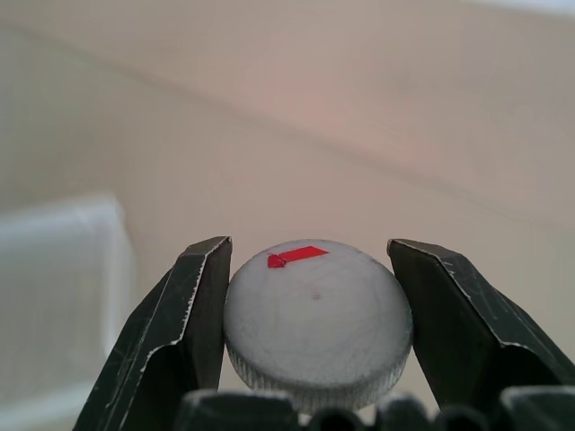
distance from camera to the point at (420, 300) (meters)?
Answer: 0.082 meters.
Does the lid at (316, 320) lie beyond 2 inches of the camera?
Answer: Yes.
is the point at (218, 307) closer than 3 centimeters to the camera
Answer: No.
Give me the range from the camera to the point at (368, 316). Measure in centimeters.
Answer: 7.9 centimeters.
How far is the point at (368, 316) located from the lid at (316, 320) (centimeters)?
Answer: 1.2 centimeters.
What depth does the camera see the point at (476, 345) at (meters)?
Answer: 0.062 meters.
